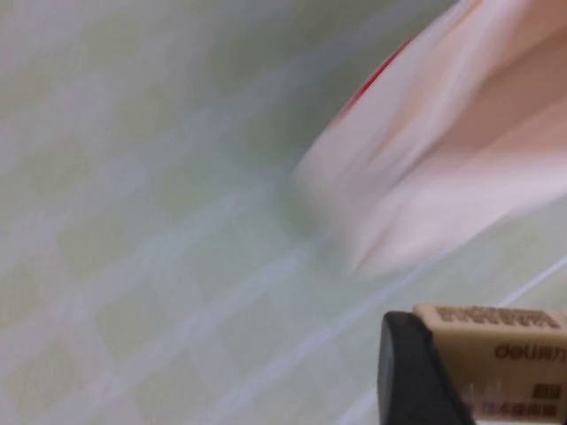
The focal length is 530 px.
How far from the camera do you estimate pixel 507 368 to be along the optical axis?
4.08 inches

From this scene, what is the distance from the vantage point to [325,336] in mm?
297

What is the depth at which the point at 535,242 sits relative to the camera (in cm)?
31.3

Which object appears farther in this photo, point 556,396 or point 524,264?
point 524,264

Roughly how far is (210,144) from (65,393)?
15.2 cm

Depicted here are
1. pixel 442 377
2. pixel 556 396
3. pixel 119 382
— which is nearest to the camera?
pixel 442 377

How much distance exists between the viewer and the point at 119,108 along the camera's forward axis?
291 mm

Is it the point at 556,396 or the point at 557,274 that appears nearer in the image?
the point at 556,396

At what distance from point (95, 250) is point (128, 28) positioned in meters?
0.12

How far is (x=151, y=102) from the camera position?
0.960 ft

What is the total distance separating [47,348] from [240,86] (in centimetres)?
17.4

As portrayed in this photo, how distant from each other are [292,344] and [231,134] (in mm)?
121

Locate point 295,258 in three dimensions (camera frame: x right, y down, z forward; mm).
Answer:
(9, 22, 298)

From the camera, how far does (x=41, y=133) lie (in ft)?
0.94

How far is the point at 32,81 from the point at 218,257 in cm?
13.6

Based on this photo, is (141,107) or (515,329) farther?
(141,107)

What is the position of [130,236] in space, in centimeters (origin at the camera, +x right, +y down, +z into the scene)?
(-8.0, 0.9, 28.9)

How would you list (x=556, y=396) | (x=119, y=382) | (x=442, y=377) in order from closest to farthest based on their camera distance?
(x=442, y=377) < (x=556, y=396) < (x=119, y=382)

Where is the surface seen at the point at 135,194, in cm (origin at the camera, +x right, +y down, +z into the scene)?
(-7.8, -1.4, 29.0)

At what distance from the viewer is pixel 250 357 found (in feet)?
0.96

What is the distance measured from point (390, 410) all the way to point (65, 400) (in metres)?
0.25

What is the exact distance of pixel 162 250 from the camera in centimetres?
29.0

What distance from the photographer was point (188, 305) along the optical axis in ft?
0.95
